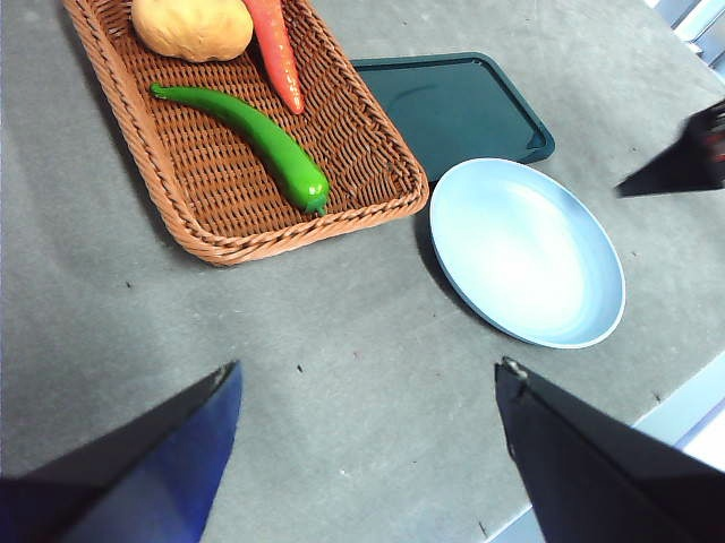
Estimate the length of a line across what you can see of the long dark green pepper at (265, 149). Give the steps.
Actual span ≈ 14.0 cm
Edges: (184, 86), (327, 197)
Apparent span = sqrt((327 - 184)^2 + (197 - 86)^2) = 181 px
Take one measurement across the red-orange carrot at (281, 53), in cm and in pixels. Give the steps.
Actual span ≈ 2.6 cm
Edges: (263, 59), (292, 50)
Apparent span = sqrt((292 - 263)^2 + (59 - 50)^2) = 30 px
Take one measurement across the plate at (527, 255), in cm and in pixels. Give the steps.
Actual span ≈ 19.6 cm
Edges: (444, 173), (607, 337)
Apparent span = sqrt((607 - 444)^2 + (337 - 173)^2) = 231 px
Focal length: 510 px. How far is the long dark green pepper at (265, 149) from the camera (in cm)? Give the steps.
Distance = focal length * actual span / apparent span = 510 * 14.0 / 181 = 39.4 cm
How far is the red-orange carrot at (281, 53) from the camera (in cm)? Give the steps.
Distance = focal length * actual span / apparent span = 510 * 2.6 / 30 = 44.2 cm
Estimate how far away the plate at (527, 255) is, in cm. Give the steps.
Distance = focal length * actual span / apparent span = 510 * 19.6 / 231 = 43.3 cm
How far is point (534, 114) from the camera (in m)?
0.591
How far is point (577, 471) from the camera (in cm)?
9.2
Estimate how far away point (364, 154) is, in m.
0.420
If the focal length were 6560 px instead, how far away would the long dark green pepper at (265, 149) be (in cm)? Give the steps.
Distance = focal length * actual span / apparent span = 6560 * 14.0 / 181 = 507.4 cm
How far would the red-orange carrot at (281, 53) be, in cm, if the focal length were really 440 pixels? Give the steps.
Distance = focal length * actual span / apparent span = 440 * 2.6 / 30 = 38.1 cm
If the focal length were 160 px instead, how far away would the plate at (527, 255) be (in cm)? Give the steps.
Distance = focal length * actual span / apparent span = 160 * 19.6 / 231 = 13.6 cm
